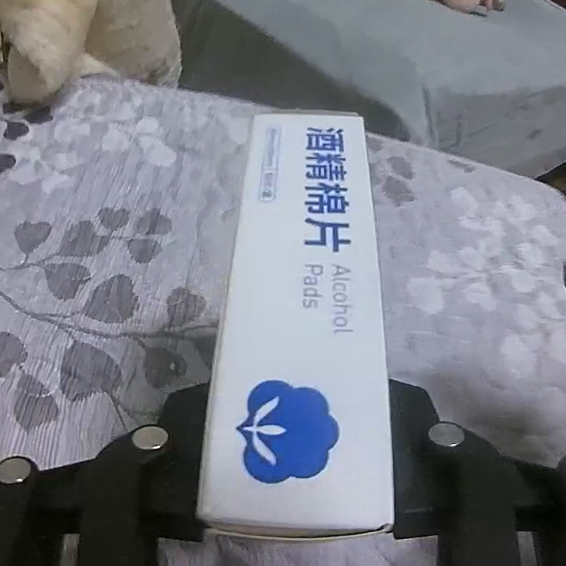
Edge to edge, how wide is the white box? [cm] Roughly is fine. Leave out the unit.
3
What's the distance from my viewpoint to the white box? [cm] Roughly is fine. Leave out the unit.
7
